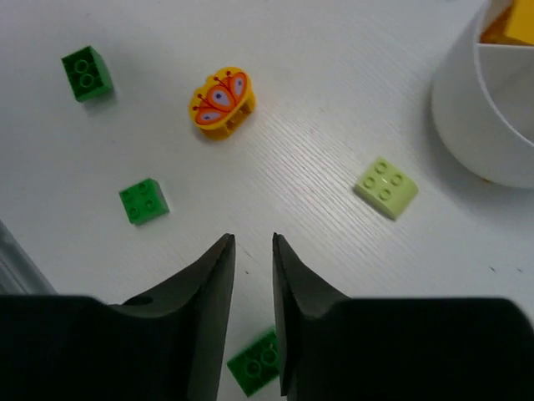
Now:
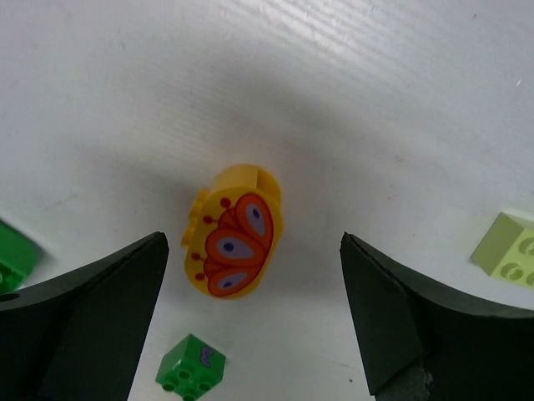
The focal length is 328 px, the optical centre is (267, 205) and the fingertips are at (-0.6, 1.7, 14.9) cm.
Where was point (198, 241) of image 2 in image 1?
[205, 88]
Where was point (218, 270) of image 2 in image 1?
[206, 107]
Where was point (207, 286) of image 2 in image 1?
[196, 115]
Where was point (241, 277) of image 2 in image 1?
[215, 116]
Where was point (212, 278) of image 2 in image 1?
[201, 111]
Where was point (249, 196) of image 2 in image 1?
[241, 74]
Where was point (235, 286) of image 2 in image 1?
[210, 120]
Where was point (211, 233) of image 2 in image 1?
[214, 86]
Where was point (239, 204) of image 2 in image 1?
[234, 76]
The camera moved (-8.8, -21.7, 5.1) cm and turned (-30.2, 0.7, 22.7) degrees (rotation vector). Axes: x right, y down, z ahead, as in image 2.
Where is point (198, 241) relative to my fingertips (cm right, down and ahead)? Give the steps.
Same point in image 1: (205, 88)
Lens distortion: small
Without the rotation = (205, 88) rotated by (30.2, -0.7, -22.7) degrees = (74, -119)
Parallax in y = -119 - 241 = -360 px
Pixels from centre = -119 - 205 = -324 px
Depth = (focal length * move down - pixels from centre * move ahead) / parallax = (328 * (-21.7) - (-324) * 5.1) / (-360) = (-7117.6 - (-1652.4)) / (-360) = -5465.2 / (-360) = 15.2 cm
Right of the camera = (x - centre x) * depth / focal length = (198 - 267) * 15.2 / 328 = -3.2 cm
Down from the camera = (y - centre y) * depth / focal length = (241 - 205) * 15.2 / 328 = 1.7 cm
From the fingertips = (right, down, depth) - fingertips = (-3.2, 1.7, 15.2) - (-0.6, 1.7, 14.9) = (-2.6, 0.0, 0.3) cm
Between the fingers? maybe
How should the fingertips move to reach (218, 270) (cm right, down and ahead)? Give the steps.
Same point in image 1: (206, 107)
Lens distortion: small
Without the rotation = (206, 107) rotated by (30.2, -0.7, -22.7) degrees = (92, -87)
Parallax in y = -87 - 270 = -357 px
Pixels from centre = -87 - 205 = -292 px
Depth = (focal length * move down - pixels from centre * move ahead) / parallax = (328 * (-21.7) - (-292) * 5.1) / (-357) = (-7117.6 - (-1489.2)) / (-357) = -5628.4 / (-357) = 15.8 cm
Right of the camera = (x - centre x) * depth / focal length = (218 - 267) * 15.8 / 328 = -2.4 cm
Down from the camera = (y - centre y) * depth / focal length = (270 - 205) * 15.8 / 328 = 3.1 cm
From the fingertips = (right, down, depth) - fingertips = (-2.4, 3.1, 15.8) - (-0.6, 1.7, 14.9) = (-1.8, 1.4, 0.9) cm
Between the fingers? maybe
